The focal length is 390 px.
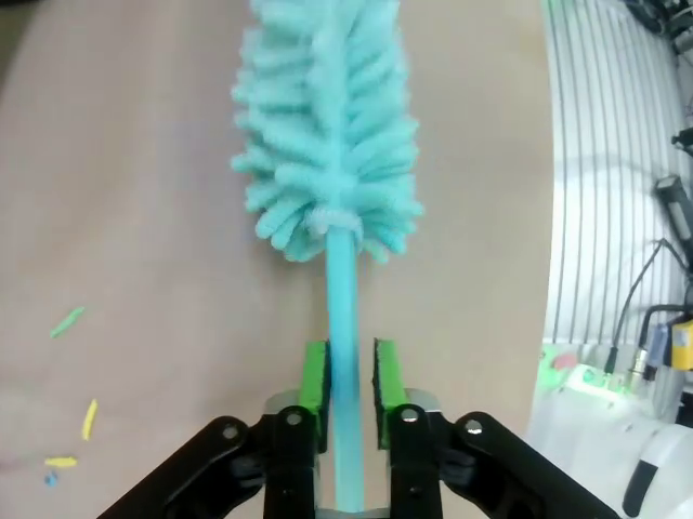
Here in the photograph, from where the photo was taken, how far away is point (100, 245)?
0.213 meters

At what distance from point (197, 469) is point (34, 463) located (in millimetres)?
243

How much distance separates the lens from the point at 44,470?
19.6cm

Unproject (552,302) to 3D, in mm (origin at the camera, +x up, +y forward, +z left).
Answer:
(-45, 441, -254)

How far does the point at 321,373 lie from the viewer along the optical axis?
13.1cm

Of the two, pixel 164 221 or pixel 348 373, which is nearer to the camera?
pixel 348 373

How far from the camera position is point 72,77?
0.207 m

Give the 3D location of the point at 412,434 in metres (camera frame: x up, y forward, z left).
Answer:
(-0.046, 0.099, -0.017)

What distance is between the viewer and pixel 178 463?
0.084 meters

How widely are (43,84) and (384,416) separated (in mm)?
307

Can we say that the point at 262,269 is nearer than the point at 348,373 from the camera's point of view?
No

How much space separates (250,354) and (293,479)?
15.6 centimetres

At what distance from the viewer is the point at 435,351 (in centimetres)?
25.4

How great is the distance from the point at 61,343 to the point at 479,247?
11.46 inches

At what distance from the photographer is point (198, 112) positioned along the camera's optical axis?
0.743 ft

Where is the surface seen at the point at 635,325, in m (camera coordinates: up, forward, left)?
(-0.089, 0.466, -0.423)

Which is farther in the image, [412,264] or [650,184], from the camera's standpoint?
[650,184]

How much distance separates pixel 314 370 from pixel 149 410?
152 millimetres

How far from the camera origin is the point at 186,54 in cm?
22.5

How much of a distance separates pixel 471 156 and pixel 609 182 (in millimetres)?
350

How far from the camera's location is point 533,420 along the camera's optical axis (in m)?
0.412

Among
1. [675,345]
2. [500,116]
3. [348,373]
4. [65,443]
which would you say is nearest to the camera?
[348,373]

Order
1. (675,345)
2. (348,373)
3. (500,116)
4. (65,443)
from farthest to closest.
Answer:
1. (675,345)
2. (500,116)
3. (65,443)
4. (348,373)
